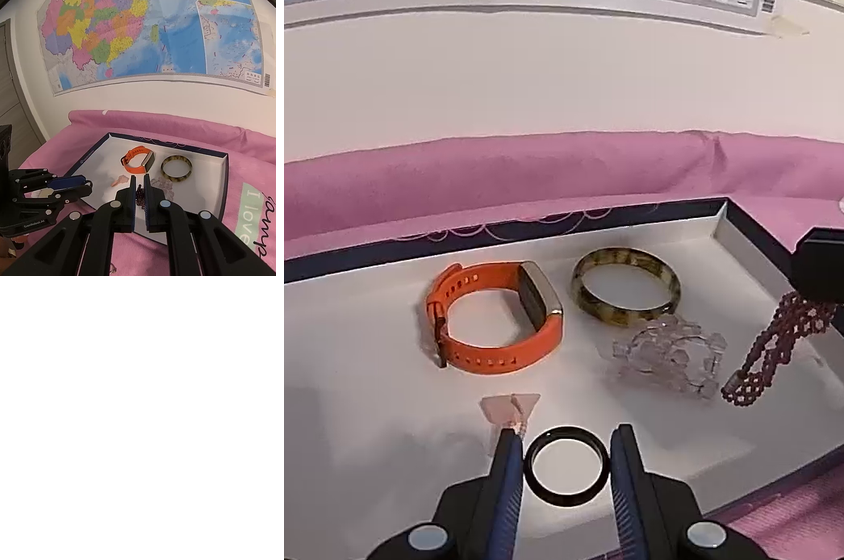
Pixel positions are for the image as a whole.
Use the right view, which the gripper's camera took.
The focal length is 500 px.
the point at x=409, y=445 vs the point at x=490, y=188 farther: The point at x=490, y=188.
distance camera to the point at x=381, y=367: 21.8 cm.
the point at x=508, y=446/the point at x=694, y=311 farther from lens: The point at x=694, y=311.
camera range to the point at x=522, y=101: 33.8 cm.
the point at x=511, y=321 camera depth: 25.0 cm.
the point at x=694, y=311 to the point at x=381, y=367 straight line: 17.0 cm.
